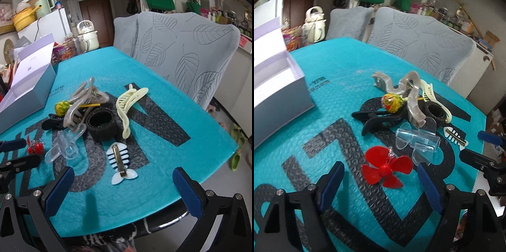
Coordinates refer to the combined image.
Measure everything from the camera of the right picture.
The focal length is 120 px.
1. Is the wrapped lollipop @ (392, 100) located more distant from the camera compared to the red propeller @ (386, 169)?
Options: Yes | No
Yes
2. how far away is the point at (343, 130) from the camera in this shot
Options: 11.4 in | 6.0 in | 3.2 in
6.0 in
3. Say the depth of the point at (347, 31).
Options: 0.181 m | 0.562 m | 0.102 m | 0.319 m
0.562 m
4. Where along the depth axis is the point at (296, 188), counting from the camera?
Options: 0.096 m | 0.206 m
0.096 m
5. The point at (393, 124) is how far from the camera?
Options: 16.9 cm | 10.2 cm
16.9 cm
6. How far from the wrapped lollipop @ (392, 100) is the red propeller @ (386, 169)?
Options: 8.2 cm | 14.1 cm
8.2 cm
